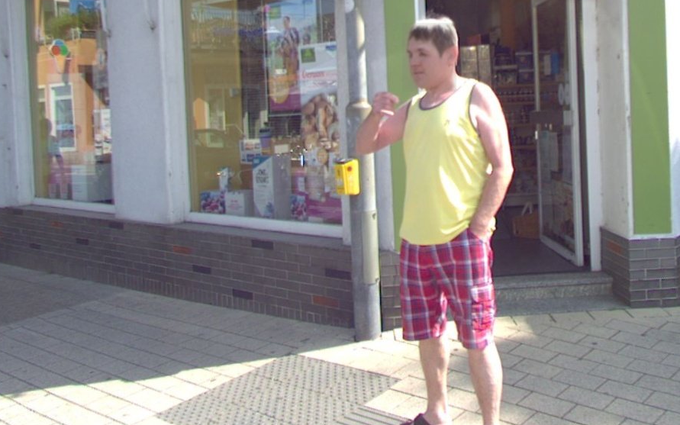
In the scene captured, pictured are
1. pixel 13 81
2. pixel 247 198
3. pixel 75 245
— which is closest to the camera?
pixel 247 198

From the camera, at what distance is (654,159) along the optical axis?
461 centimetres

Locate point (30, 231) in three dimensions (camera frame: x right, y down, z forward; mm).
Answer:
(-3136, 165, 8139)

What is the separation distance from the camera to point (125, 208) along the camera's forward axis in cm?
685

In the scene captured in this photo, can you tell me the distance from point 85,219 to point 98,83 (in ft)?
4.52

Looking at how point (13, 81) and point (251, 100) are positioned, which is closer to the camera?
point (251, 100)

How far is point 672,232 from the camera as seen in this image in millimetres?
4640

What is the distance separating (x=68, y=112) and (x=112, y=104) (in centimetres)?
174

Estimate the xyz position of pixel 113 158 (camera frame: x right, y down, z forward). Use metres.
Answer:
(-1.99, -0.48, 6.92)

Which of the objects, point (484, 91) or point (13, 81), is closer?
point (484, 91)

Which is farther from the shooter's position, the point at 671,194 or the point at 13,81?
the point at 13,81

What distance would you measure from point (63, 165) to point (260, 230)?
12.0 feet

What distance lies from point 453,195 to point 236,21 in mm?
4256

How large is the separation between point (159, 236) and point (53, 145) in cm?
278

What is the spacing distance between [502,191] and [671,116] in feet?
7.39

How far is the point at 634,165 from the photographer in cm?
456

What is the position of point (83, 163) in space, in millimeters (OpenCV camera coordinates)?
(-2758, -534, 8503)

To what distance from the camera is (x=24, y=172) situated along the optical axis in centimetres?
849

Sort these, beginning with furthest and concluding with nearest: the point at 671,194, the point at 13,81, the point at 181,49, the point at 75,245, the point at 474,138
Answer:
the point at 13,81 > the point at 75,245 > the point at 181,49 > the point at 671,194 > the point at 474,138

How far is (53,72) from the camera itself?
8349 mm

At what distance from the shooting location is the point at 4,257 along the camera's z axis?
8672mm

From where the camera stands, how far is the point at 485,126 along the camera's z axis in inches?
115

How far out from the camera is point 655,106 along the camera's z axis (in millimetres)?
4566
